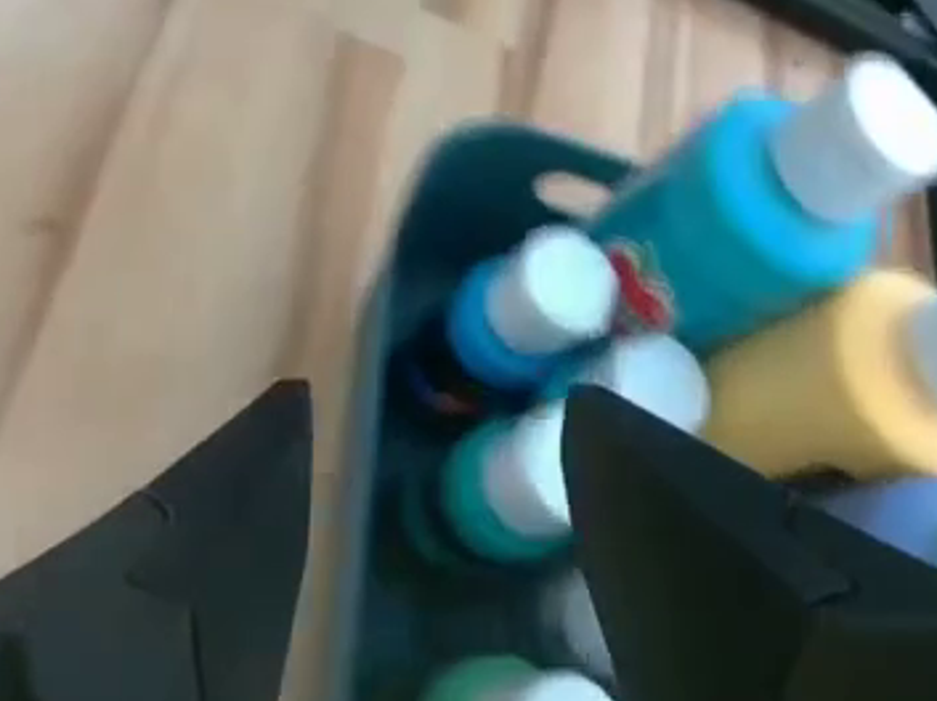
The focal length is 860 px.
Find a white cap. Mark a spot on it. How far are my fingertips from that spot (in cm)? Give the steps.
Where the fingertips would meet: at (454, 474), depth ≈ 10.9 cm
White cap: at (864, 147), depth ≈ 17.1 cm
Forward = object depth − fingertip depth = 17.1 − 10.9 = 6.2 cm
Right of the fingertips ≈ 8.8 cm
Down from the fingertips ≈ -5.5 cm
Distance = √(forward² + right² + down²) = √(6.2² + 8.8² + (-5.5)²) = 12.1 cm
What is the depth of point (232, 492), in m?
0.076
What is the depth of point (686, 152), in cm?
20.1
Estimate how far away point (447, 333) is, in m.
0.240
